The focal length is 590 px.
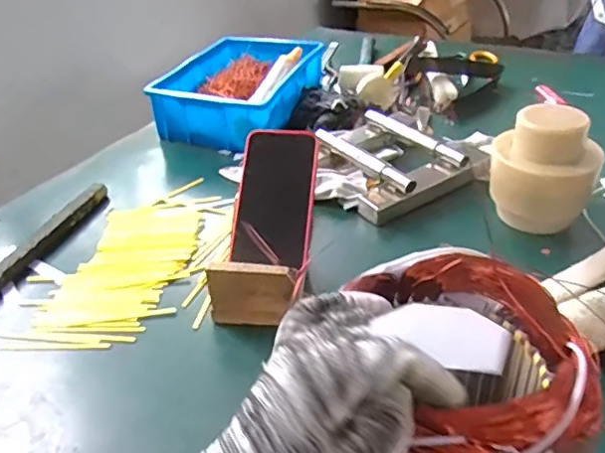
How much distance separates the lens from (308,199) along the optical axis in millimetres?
616

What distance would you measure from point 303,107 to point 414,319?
2.240ft

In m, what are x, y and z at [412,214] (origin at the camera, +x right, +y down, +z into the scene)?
(0.134, -0.015, 0.725)

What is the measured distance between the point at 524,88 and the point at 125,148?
670 mm

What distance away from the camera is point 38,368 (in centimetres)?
52.5

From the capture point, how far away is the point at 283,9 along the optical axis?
1.956 metres

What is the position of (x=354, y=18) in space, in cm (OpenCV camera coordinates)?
(18.2, -73.0, 206.3)

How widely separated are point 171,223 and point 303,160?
0.192 meters

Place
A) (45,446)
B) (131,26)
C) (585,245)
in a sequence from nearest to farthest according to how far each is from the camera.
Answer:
(45,446) → (585,245) → (131,26)

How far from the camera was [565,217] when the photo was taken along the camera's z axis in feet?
2.145

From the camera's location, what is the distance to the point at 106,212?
76.4cm

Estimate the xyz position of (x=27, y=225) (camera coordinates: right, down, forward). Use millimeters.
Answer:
(-365, -2, 766)

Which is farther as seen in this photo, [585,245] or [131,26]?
[131,26]

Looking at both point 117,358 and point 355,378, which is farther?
point 117,358

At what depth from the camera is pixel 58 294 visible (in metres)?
0.604

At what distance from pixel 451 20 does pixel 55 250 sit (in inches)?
68.82

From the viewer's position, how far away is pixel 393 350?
0.258 meters

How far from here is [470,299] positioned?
0.366 meters

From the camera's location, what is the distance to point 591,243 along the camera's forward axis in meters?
0.665

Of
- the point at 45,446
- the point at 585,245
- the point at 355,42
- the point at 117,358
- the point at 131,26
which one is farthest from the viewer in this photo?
the point at 131,26

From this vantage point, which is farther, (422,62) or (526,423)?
(422,62)

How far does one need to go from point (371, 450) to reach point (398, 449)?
1.4 centimetres

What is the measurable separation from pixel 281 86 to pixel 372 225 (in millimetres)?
302
